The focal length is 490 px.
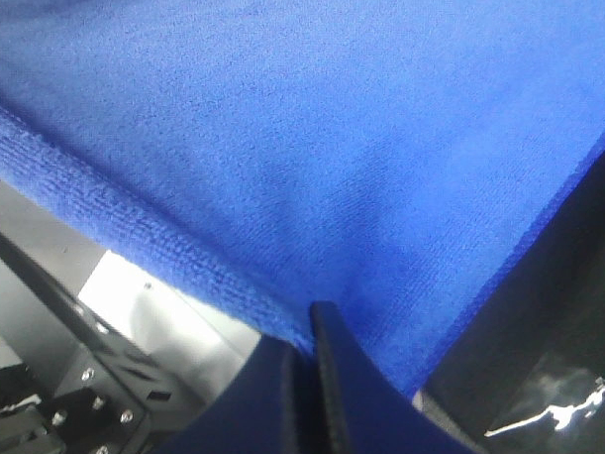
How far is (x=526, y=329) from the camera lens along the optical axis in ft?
1.139

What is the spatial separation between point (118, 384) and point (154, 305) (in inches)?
11.37

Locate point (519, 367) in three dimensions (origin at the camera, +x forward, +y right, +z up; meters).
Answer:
(0.348, 0.149, -0.096)

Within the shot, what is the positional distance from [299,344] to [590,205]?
309 millimetres

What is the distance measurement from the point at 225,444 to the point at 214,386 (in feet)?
2.100

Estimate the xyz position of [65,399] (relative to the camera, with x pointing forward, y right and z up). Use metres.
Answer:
(0.398, -0.186, -0.136)

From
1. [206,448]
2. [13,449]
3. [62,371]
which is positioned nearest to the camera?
[206,448]

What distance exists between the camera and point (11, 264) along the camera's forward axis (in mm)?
532

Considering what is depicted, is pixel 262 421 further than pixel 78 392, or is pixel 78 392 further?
pixel 78 392

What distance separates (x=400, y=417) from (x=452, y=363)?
0.313 meters

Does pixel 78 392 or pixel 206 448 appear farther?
pixel 78 392

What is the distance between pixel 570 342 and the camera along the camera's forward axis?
0.338 metres

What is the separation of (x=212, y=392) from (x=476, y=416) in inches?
15.95

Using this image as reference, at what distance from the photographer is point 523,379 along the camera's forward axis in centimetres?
34.7

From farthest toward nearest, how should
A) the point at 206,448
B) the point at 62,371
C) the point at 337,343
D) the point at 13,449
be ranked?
the point at 62,371
the point at 13,449
the point at 337,343
the point at 206,448

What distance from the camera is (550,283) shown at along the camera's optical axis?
0.343 m

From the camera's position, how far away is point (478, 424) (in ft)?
1.169

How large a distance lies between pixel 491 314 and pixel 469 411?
7.1 cm

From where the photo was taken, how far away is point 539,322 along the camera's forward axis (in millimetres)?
345

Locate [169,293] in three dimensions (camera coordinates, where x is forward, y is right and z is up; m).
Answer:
(0.702, -0.187, -0.094)

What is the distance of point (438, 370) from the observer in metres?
0.367

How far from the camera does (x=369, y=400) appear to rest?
77mm

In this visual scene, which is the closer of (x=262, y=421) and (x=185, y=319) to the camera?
(x=262, y=421)
